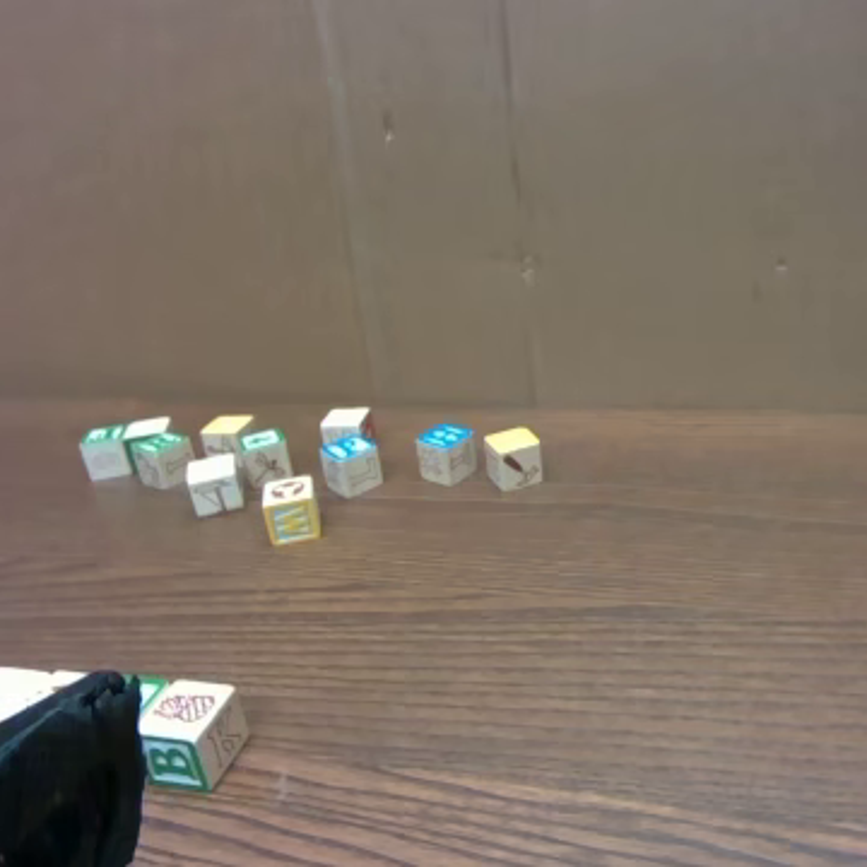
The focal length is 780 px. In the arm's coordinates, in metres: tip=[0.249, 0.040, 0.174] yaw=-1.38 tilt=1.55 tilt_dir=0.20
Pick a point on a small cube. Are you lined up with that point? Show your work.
Small cube: pixel (191, 723)
Spot straight below the gripper: below the image
Error right in the image ≈ -0.158 m
Error up in the image ≈ 0.160 m
Image right, in the arm's axes = (cos(yaw), sin(yaw)) = (cos(-1.38), sin(-1.38)) = (0.190, -0.982)
Image up, in the arm's axes = (-sin(yaw), cos(yaw)) = (0.982, 0.190)
Move = error right × image right + error up × image up = -0.158 × (0.190, -0.982) + 0.160 × (0.982, 0.190) = (0.127, 0.186) m
New position = tip + move = (0.249, 0.040) + (0.127, 0.186) = (0.376, 0.226) m
Distance to move = √(0.127² + 0.186²) = 0.225 m
Lined up (within 0.02 m)? 0.225 ≥ 0.02, so no
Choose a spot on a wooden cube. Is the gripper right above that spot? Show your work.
Wooden cube: pixel (449, 456)
Spot straight below the gripper: below the image
Error right in the image ≈ -0.084 m
Error up in the image ≈ 0.401 m
Image right, in the arm's axes = (cos(yaw), sin(yaw)) = (cos(-1.38), sin(-1.38)) = (0.190, -0.982)
Image up, in the arm's axes = (-sin(yaw), cos(yaw)) = (0.982, 0.190)
Move = error right × image right + error up × image up = -0.084 × (0.190, -0.982) + 0.401 × (0.982, 0.190) = (0.378, 0.159) m
New position = tip + move = (0.249, 0.040) + (0.378, 0.159) = (0.627, 0.199) m
Distance to move = √(0.378² + 0.159²) = 0.410 m
Lined up (within 0.02 m)? 0.410 ≥ 0.02, so no
